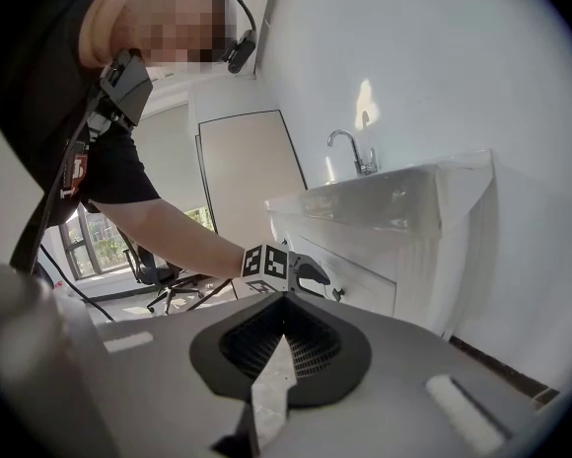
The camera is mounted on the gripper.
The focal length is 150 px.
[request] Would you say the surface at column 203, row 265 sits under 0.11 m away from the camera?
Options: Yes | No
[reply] No
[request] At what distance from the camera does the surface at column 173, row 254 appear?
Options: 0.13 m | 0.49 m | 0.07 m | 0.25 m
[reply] 0.25 m
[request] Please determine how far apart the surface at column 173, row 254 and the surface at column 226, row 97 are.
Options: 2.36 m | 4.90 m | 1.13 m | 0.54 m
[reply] 2.36 m
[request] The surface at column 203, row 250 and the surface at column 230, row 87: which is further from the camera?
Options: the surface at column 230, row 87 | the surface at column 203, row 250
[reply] the surface at column 230, row 87
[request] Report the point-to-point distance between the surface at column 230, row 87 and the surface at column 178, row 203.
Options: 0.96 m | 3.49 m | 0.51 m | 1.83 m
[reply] 1.83 m
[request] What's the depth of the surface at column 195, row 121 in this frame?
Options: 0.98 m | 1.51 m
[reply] 1.51 m
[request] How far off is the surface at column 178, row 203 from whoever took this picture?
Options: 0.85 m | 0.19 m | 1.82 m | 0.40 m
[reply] 1.82 m
